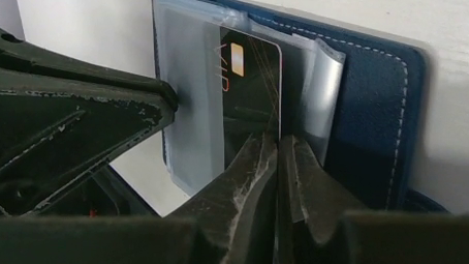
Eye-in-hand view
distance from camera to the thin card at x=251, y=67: 16.0 cm
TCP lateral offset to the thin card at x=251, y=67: 1.0 cm left
